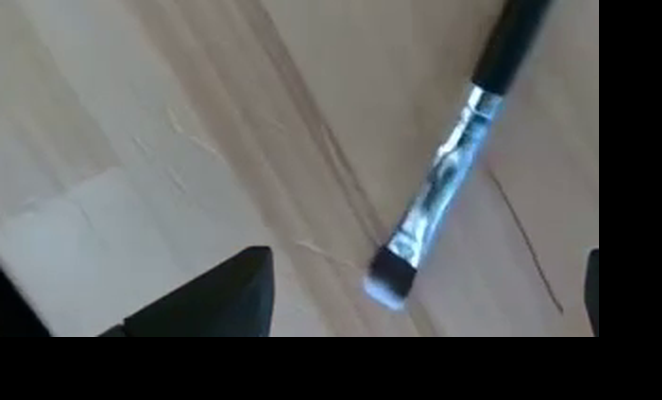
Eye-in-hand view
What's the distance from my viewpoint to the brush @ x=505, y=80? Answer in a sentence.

The brush @ x=505, y=80 sits about 11.2 centimeters away.

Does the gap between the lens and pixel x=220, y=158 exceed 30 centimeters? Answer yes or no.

no

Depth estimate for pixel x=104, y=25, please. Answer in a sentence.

Its depth is about 13.3 centimeters.

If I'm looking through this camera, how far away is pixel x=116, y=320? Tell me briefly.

Roughly 16.0 centimeters from the viewpoint.

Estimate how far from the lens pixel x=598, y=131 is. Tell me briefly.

Estimated at 11.5 centimeters.

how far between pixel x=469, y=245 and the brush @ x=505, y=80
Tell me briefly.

Roughly 3.8 centimeters in a straight line.

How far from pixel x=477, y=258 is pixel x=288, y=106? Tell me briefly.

Just about 5.2 centimeters.

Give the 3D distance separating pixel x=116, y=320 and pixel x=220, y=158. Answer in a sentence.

My estimate is 5.4 centimeters.

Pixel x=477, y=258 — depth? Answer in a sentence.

Pixel x=477, y=258 sits about 13.0 centimeters away.

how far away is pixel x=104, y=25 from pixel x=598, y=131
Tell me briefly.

Looks like 10.3 centimeters.

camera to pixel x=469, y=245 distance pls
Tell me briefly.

13.0 centimeters, roughly.

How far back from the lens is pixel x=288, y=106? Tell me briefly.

Looks like 12.9 centimeters.

